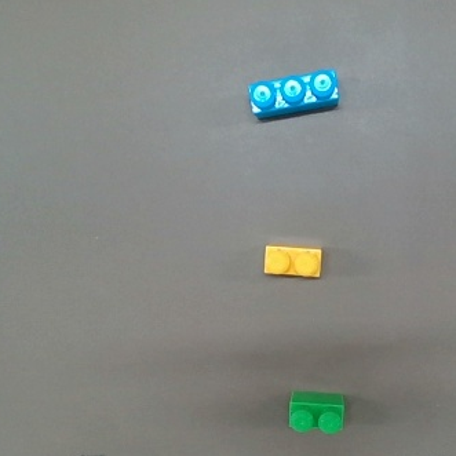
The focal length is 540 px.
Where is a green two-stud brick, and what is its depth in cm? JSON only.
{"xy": [318, 411], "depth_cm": 61.8}
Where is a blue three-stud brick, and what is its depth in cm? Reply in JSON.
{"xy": [295, 92], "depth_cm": 56.5}
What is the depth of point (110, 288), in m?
0.644
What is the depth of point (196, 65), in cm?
60.2
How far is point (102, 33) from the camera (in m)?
0.600
